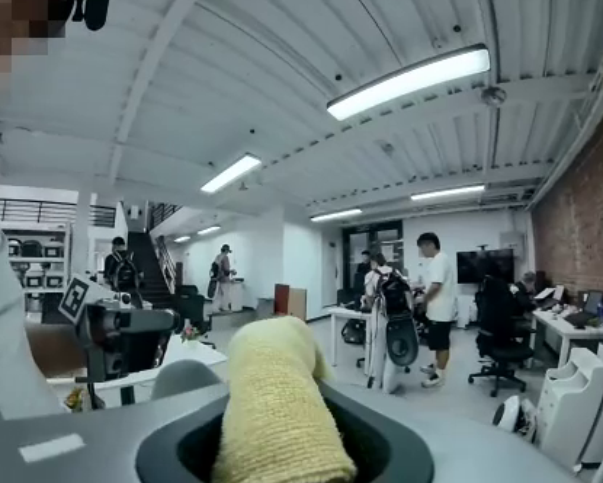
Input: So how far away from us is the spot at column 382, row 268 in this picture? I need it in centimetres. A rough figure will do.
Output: It's roughly 209 centimetres from the lens.
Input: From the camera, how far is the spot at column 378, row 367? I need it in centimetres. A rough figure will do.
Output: It's about 192 centimetres away.
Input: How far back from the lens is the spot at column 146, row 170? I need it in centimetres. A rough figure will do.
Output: The spot at column 146, row 170 sits about 298 centimetres away.
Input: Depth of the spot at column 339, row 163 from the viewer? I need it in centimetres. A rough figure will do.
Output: 326 centimetres, roughly.
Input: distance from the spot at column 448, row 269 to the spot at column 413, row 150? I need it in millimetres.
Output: Around 1698 millimetres.
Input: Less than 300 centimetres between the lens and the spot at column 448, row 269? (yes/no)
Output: yes
